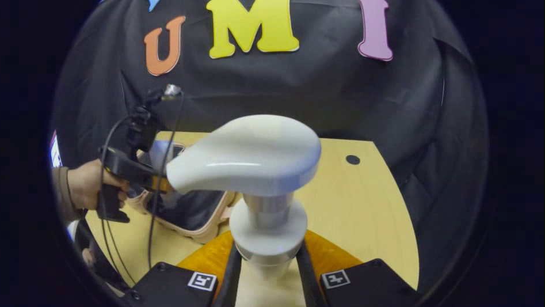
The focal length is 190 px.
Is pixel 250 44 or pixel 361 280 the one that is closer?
pixel 361 280

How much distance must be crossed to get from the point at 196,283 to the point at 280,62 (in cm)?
71.9

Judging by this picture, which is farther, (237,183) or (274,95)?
(274,95)

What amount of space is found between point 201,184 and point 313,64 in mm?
680

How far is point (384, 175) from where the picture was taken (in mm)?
566

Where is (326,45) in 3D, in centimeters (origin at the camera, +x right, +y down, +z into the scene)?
(19.4, -43.4, 54.7)

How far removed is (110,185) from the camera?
0.665ft

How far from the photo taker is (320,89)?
65.9cm

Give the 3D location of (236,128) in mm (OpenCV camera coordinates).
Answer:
(-14, -12, 76)

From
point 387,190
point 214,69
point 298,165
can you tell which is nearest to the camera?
point 298,165

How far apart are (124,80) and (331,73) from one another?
3.520 ft

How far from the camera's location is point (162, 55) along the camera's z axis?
0.66 metres

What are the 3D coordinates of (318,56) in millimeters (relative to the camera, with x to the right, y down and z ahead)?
(166, -391, 579)

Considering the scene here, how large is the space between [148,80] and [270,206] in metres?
1.03

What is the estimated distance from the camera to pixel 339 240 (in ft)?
1.25

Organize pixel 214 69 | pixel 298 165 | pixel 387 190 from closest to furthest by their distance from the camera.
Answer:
pixel 298 165, pixel 387 190, pixel 214 69

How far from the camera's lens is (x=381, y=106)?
2.173 feet

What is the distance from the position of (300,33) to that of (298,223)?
69.3 centimetres

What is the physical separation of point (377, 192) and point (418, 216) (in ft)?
2.20

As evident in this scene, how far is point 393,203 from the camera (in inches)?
18.08

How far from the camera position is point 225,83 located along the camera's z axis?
694 millimetres

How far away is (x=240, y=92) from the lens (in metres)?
0.71

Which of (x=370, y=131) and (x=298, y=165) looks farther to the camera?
(x=370, y=131)
